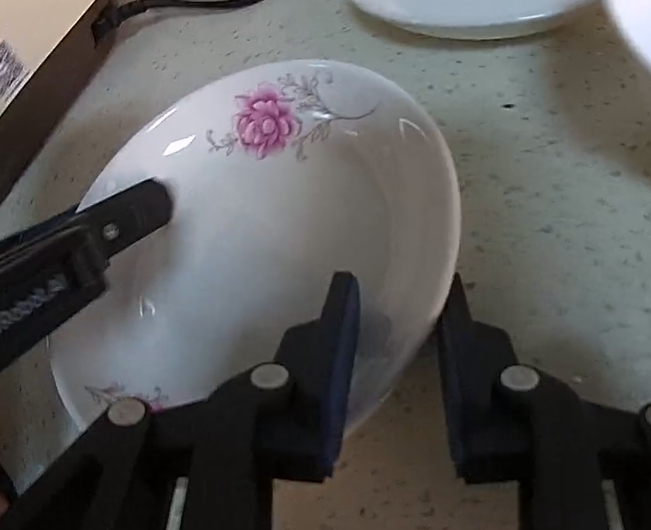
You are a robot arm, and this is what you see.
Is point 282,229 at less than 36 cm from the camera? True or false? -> True
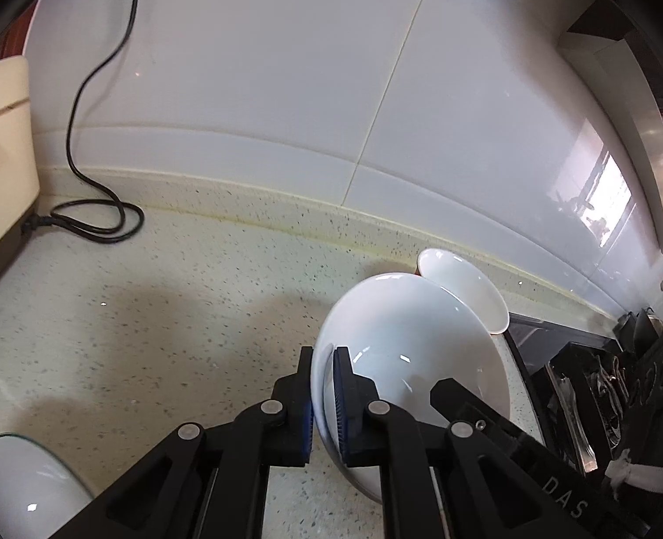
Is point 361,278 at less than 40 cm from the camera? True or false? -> True
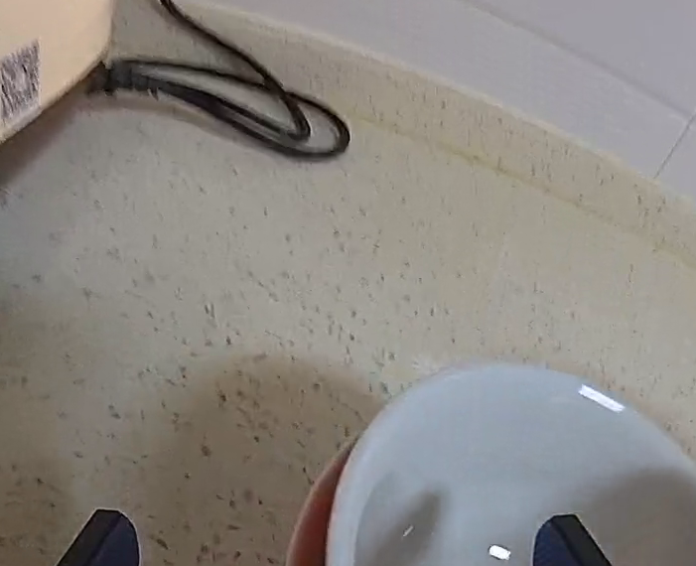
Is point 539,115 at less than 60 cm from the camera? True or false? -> True
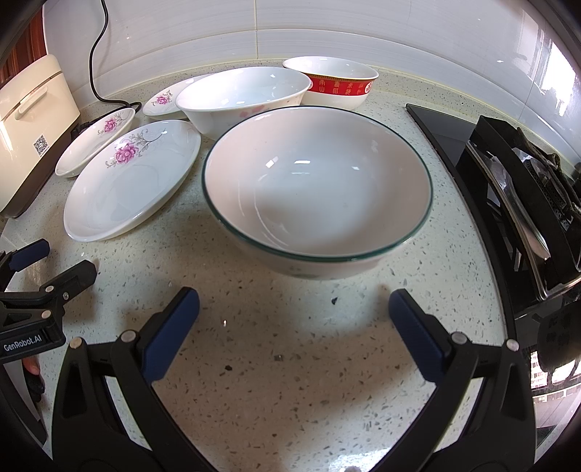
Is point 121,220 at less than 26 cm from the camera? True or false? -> True
